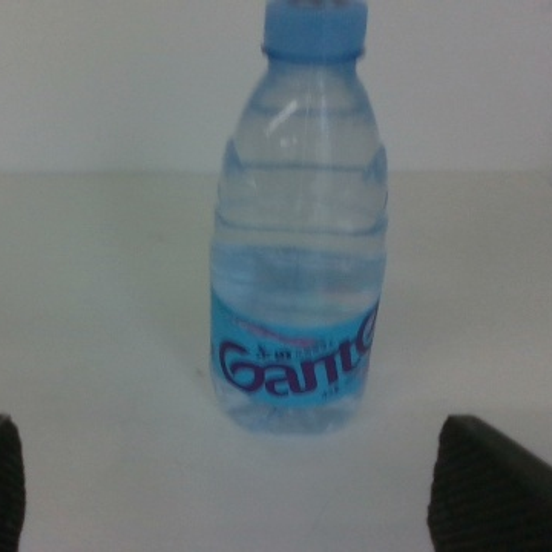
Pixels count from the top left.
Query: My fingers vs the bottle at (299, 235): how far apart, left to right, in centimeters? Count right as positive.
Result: 2.8
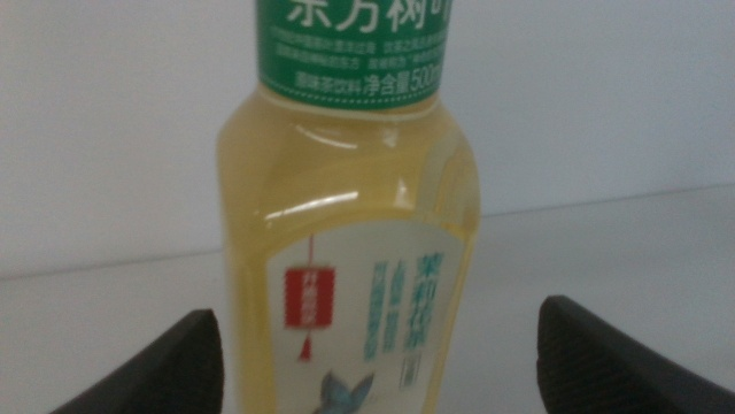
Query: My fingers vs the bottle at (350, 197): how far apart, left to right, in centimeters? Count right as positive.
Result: -1.3
